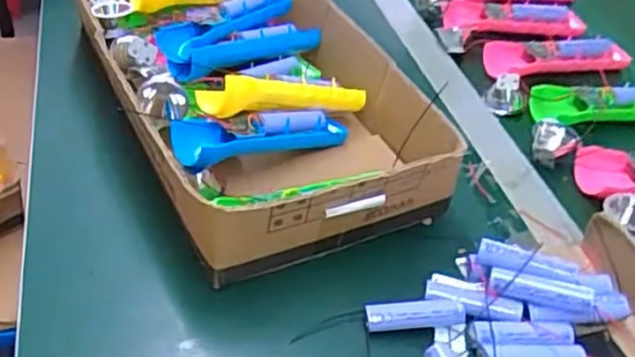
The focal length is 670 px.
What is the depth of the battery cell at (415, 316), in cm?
44.9
